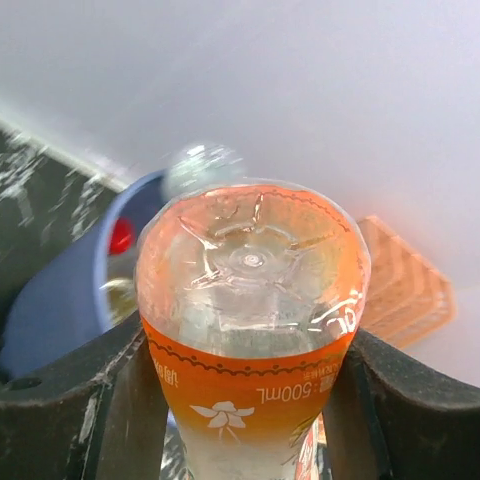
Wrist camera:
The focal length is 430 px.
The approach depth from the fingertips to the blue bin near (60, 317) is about 0.107 m.
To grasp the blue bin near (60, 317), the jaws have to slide left.
